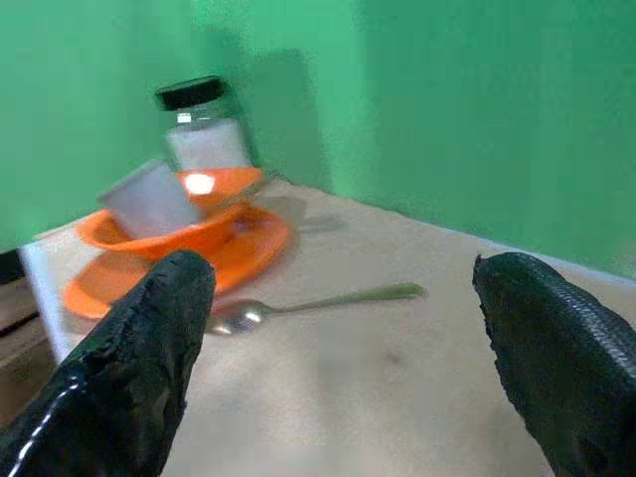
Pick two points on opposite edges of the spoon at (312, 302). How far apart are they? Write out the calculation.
Actual size ≈ 17.4 cm
Opposite edges: (212, 322), (408, 283)
Size in the image = √((408 - 212)² + (322 - 283)²) = 200 px
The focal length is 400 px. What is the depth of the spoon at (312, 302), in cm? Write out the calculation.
Depth = focal length × actual size / size in the image = 400 × 17.4 / 200 = 34.8 cm
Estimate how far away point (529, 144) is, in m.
0.284
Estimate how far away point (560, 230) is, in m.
0.295
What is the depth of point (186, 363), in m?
0.082
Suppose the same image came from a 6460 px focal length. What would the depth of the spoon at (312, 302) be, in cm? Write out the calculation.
Depth = focal length × actual size / size in the image = 6460 × 17.4 / 200 = 562.0 cm
